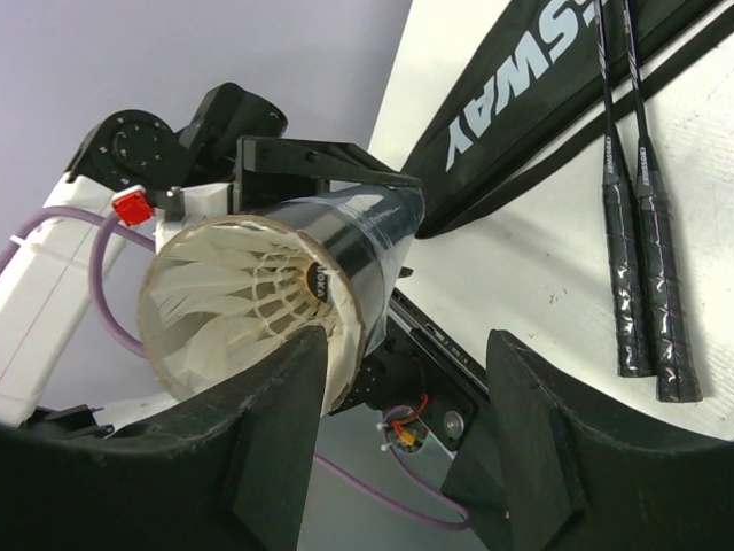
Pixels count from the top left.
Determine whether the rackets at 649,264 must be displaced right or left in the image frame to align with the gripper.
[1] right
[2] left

[2] left

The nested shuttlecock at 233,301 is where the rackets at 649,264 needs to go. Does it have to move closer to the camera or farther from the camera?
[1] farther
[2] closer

[2] closer

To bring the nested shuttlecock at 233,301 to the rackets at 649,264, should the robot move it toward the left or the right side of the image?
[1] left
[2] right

[2] right

